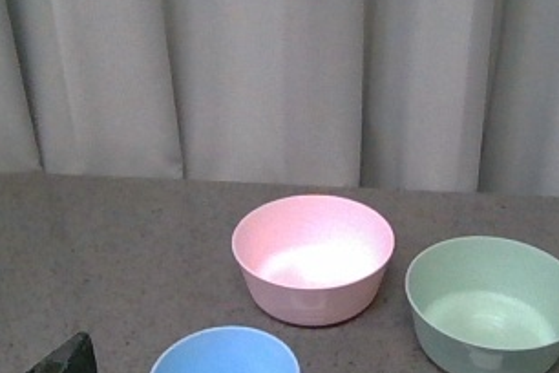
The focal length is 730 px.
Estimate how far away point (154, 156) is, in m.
0.69
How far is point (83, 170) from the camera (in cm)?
70.7
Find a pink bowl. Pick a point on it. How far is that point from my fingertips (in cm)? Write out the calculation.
Where the fingertips would meet: pixel (377, 353), depth ≈ 10.0 cm
Pink bowl: pixel (313, 253), depth ≈ 58.6 cm
Forward = object depth - fingertip depth = 58.6 - 10.0 = 48.6 cm
Right of the fingertips ≈ -1.4 cm
Down from the fingertips ≈ 2.9 cm
Distance = sqrt(forward^2 + right^2 + down^2) = sqrt(48.6^2 + (-1.4)^2 + 2.9^2) = 48.7 cm
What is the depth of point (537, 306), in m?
0.51
